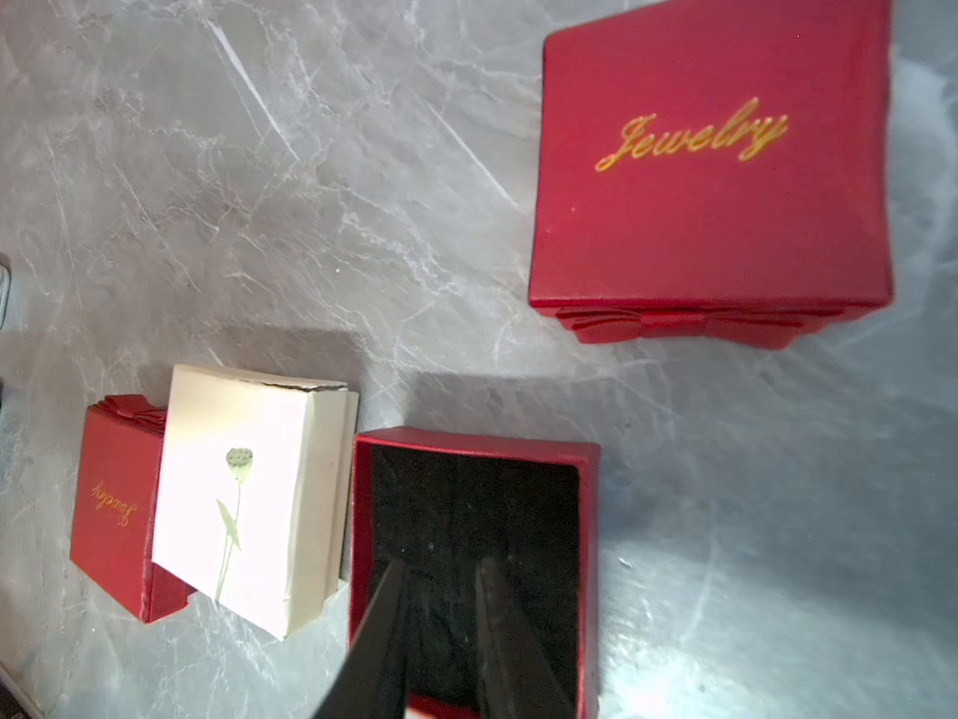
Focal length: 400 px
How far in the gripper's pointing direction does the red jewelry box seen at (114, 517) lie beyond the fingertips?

88 mm

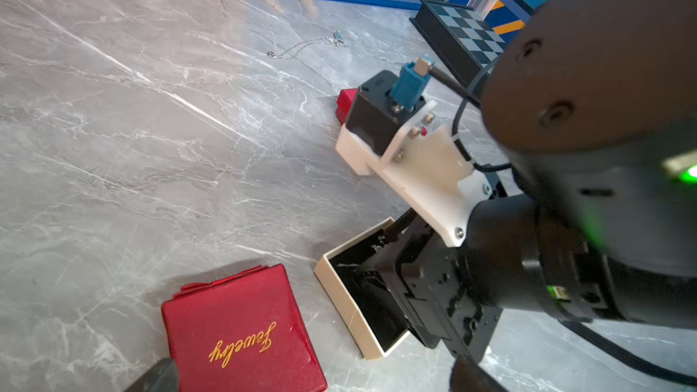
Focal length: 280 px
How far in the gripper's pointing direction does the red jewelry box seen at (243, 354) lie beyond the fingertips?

59 mm

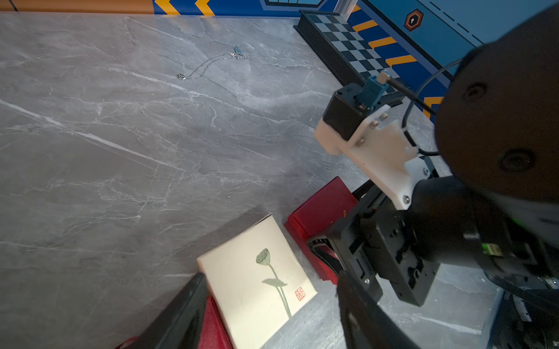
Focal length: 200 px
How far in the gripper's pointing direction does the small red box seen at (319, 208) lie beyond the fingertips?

131 mm

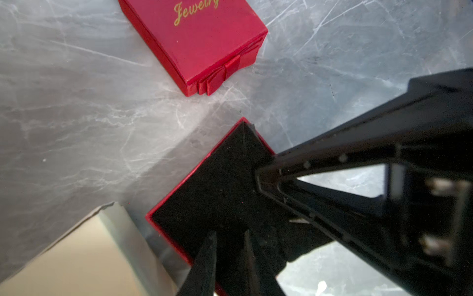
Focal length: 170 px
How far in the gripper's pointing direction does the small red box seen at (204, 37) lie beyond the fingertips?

83 mm

